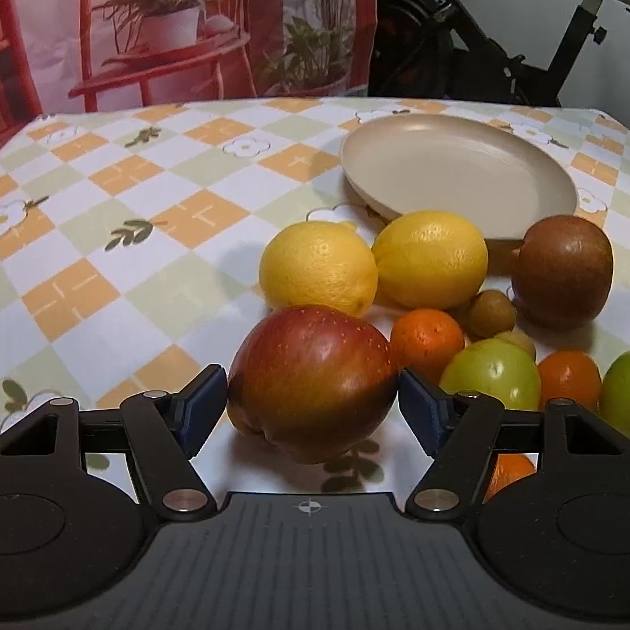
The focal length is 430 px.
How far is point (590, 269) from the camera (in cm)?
19.3
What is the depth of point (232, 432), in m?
0.184
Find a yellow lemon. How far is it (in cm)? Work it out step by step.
Position in the image: (317, 262)
Opposite edges: (260, 261), (377, 272)
Size in the image = √((377 − 260)² + (272 − 261)²) = 118 px
Actual size ≈ 5.7 cm
Distance from the camera = focal length × actual size / size in the image = 430 × 5.7 / 118 = 20.8 cm
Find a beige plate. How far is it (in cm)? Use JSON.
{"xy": [472, 170], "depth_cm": 35.1}
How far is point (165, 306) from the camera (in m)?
0.241
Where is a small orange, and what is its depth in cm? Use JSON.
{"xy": [425, 340], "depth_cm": 19.1}
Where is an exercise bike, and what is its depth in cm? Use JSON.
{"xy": [419, 12], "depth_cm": 114.3}
